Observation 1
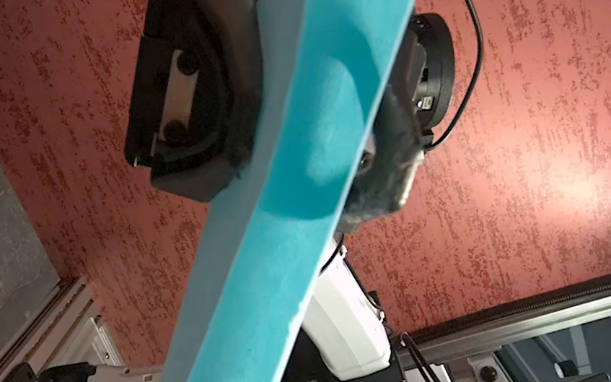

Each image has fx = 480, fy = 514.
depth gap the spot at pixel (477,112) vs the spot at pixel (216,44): 24 in.
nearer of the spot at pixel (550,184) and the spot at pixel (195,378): The spot at pixel (195,378).
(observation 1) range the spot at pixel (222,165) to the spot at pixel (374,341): 13 in.
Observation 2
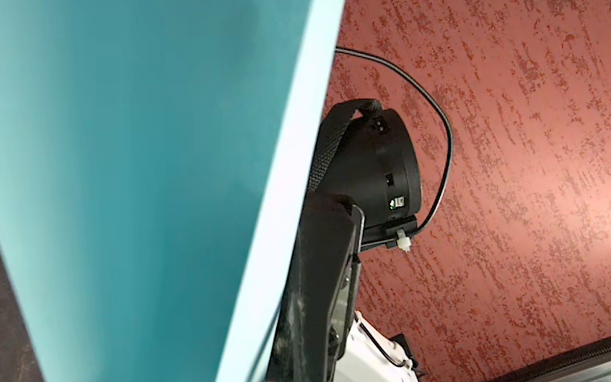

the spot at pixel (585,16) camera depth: 29 in.
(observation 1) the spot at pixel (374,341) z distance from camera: 16 in.
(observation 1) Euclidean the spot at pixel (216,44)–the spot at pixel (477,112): 26 in.
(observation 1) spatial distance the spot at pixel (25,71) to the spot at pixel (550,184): 31 in.
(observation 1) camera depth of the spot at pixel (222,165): 5 in.
